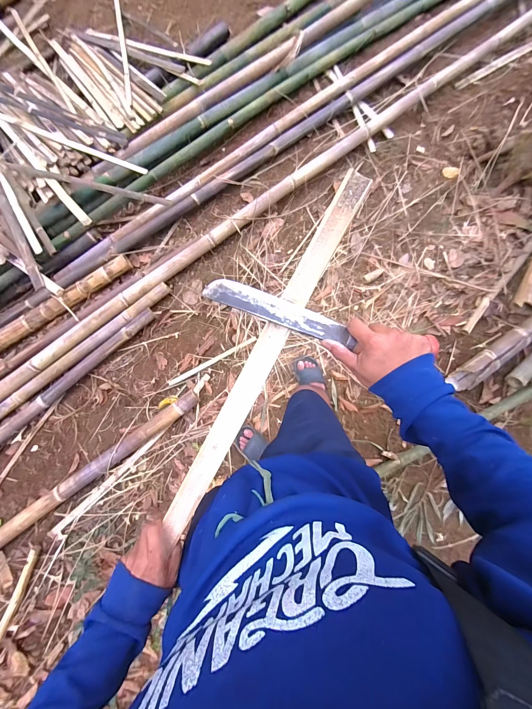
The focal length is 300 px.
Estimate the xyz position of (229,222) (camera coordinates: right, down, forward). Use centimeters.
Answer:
(-17.4, -63.4, 143.7)

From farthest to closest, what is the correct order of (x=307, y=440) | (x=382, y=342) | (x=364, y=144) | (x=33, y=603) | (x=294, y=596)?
(x=364, y=144), (x=33, y=603), (x=307, y=440), (x=382, y=342), (x=294, y=596)

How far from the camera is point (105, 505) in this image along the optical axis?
1275 mm

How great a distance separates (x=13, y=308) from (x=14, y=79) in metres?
1.277

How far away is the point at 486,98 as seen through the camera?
1.689 metres

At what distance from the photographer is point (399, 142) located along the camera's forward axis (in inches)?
64.82

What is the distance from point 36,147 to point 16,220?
38.4 cm

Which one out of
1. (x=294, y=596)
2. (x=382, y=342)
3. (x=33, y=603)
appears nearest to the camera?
(x=294, y=596)

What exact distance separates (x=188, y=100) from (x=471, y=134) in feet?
4.967

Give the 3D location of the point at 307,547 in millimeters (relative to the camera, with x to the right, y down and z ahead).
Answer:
(40, 183, 285)

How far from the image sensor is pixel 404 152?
164.5 centimetres

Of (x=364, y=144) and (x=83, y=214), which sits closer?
(x=83, y=214)

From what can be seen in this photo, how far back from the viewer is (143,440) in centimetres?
128.8

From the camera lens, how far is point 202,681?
0.629 ft

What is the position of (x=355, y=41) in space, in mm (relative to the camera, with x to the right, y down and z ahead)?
(491, -1723, 1652)

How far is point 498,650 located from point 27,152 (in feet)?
6.744

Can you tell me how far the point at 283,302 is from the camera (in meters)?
0.438

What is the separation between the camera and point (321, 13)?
1587mm

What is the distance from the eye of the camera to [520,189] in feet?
5.259

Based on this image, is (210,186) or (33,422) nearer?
(33,422)

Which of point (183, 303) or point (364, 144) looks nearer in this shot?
point (183, 303)

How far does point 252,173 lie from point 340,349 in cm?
145.6

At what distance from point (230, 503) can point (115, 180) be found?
5.320ft
